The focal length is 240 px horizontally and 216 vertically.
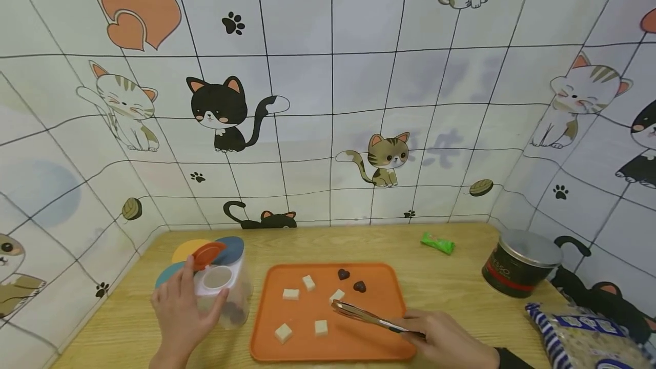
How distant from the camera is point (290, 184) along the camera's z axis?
2.021ft

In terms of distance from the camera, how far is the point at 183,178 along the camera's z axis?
0.583 metres

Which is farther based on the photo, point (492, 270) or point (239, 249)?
point (492, 270)

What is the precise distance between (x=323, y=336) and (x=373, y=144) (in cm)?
45.2

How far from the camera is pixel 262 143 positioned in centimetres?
52.5

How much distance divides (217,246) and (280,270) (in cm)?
20.9

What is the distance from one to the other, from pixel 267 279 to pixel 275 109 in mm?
418

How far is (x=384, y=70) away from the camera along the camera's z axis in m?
0.471

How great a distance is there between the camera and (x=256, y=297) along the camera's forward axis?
52.1cm

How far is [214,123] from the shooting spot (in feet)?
1.596

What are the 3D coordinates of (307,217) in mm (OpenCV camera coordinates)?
(-48, 106, 716)

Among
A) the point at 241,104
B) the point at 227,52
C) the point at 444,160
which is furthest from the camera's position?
the point at 444,160

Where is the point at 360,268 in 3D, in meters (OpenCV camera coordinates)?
(0.086, 0.217, 0.576)

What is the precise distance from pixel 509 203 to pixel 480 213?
85 mm

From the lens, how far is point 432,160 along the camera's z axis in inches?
24.80

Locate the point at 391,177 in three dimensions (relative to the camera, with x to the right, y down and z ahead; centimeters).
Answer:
(18.0, -2.4, 64.8)

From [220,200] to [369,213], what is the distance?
412 mm

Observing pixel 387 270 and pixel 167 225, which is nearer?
pixel 387 270

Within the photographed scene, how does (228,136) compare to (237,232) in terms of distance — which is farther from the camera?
(237,232)

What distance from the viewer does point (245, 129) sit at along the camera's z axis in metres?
0.502

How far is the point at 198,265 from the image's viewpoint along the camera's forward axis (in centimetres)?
40.3

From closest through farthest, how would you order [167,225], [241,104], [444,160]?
[241,104]
[444,160]
[167,225]

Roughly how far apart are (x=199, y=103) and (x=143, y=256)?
473mm
